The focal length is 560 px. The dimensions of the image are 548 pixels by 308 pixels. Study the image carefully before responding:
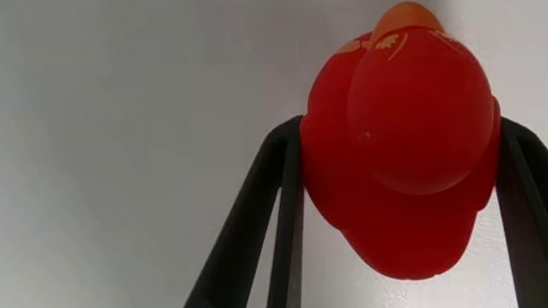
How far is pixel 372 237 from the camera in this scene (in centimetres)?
12.6

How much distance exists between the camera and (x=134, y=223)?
6.14 inches

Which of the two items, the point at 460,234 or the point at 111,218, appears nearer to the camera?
the point at 460,234

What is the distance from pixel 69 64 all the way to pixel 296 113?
2.31 inches

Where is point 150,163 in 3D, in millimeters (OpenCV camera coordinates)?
(-32, 3, 154)

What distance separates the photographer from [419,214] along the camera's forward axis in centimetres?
12.1

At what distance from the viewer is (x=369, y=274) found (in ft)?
0.52

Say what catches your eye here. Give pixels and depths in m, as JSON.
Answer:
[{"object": "duck", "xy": [406, 138], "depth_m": 0.108}]

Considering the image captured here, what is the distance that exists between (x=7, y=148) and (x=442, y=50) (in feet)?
0.37

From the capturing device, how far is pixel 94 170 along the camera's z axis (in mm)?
154

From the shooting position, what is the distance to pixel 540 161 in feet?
0.35

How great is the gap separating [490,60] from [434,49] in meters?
0.05

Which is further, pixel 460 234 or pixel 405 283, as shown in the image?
pixel 405 283

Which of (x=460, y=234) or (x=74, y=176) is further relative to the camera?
(x=74, y=176)

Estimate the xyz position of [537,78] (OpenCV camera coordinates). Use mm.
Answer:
(75, -22, 148)

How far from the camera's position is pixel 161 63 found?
150 millimetres

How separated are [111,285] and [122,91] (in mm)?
53

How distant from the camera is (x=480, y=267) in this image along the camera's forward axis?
0.16m
